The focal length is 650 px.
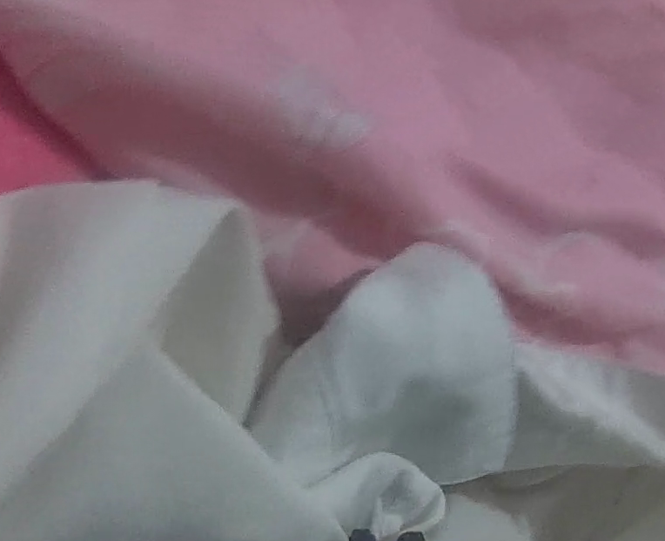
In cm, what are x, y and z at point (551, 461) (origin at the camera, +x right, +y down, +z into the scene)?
(6.3, 5.3, 17.3)

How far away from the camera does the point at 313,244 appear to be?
0.164 meters

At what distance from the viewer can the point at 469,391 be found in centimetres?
14.6

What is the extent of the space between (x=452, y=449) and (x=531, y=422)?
1.11 inches

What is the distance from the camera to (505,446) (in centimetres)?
16.3

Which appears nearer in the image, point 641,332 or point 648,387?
point 648,387

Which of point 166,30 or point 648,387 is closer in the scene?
point 166,30

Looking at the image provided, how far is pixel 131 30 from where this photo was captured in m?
0.137

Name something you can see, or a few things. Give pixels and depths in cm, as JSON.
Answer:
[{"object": "white shirt", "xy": [30, 428], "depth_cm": 8.6}, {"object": "pink quilt", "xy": [378, 62], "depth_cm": 18.6}]

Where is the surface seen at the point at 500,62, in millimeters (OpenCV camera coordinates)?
(58, -77, 221)

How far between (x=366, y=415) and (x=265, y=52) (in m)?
0.091

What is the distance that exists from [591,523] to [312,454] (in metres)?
0.134

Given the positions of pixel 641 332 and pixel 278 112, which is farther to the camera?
pixel 641 332

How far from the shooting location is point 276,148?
6.10 inches

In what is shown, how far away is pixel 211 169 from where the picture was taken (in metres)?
0.156

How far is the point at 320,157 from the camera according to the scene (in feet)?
0.522

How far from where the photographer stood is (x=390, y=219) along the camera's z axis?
17.0 centimetres

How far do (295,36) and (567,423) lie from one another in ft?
0.421
